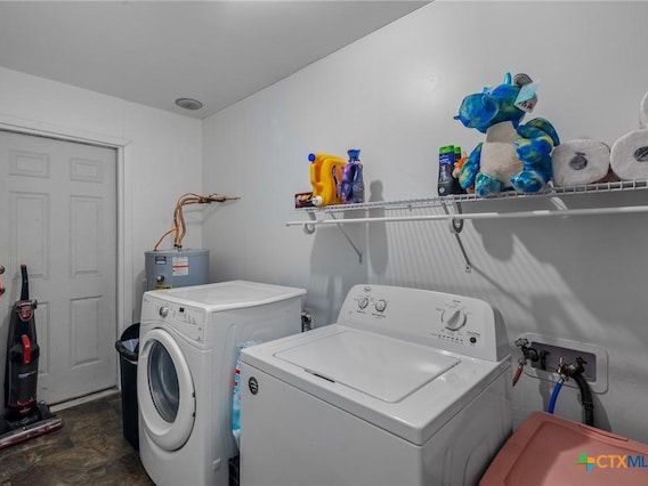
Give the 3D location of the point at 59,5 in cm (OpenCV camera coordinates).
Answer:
(-122, -110, 152)

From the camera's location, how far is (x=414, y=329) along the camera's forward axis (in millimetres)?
1335

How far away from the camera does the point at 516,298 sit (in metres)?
1.37

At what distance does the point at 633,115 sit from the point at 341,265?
4.34 ft

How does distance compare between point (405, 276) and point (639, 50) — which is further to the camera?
point (405, 276)

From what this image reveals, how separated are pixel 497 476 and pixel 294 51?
2137 millimetres

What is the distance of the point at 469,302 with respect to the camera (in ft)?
4.11

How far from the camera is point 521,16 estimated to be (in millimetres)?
1355

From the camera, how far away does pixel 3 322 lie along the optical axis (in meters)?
2.17

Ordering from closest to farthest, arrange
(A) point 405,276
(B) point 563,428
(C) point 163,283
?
(B) point 563,428, (A) point 405,276, (C) point 163,283

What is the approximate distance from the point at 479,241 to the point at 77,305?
273cm

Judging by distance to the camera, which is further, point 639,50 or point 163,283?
point 163,283

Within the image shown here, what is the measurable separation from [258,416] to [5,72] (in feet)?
8.71

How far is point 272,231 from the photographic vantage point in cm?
238

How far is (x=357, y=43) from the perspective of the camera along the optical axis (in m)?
1.90

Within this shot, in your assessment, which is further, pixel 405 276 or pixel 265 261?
pixel 265 261

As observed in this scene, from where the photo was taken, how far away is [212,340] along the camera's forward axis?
1403 mm

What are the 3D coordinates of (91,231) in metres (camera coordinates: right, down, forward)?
(-1.78, -0.09, 2.53)

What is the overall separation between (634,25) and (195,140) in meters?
2.90

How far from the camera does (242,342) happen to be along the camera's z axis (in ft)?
4.97

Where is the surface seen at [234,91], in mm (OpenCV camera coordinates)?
(-668, -1121, 2500)

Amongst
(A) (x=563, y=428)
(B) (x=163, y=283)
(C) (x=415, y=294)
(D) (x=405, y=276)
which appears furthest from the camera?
(B) (x=163, y=283)

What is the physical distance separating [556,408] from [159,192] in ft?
9.50
